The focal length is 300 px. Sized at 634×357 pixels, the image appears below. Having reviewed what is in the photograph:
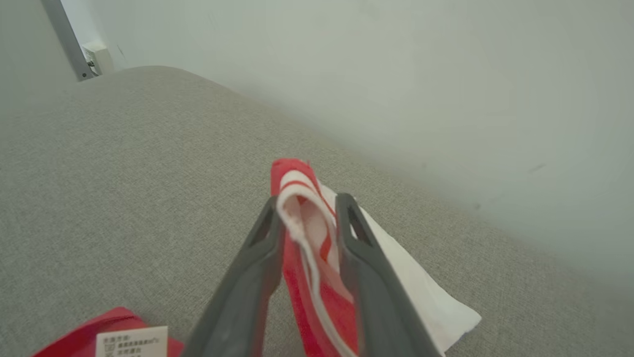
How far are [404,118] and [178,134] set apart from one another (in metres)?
0.30

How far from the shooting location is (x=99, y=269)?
0.21 meters

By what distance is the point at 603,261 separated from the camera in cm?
35.2

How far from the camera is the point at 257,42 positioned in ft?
1.75

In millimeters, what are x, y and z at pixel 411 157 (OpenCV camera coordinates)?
(142, -32, 454)

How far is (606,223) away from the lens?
1.091ft

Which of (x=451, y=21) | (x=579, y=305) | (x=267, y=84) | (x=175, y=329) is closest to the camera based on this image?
(x=175, y=329)

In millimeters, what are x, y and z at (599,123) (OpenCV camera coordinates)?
(290, -57, 297)

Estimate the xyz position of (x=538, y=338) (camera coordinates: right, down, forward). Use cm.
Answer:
(14.1, 10.2, 17.9)

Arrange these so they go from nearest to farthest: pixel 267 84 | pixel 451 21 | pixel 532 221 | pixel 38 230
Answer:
pixel 38 230 → pixel 451 21 → pixel 532 221 → pixel 267 84

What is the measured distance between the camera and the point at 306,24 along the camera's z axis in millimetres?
456

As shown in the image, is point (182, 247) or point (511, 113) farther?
point (511, 113)

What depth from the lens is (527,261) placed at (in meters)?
0.23

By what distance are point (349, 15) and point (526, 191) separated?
12.80 inches

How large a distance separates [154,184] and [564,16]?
0.41 meters

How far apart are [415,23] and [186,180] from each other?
31.4 centimetres

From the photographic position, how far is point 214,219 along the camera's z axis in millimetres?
245

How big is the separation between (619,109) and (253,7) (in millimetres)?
502

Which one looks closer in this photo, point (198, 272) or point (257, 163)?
point (198, 272)

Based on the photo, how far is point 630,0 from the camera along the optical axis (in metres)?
0.24

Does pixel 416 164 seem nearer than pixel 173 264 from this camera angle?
No

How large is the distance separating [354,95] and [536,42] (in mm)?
233

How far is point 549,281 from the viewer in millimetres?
215
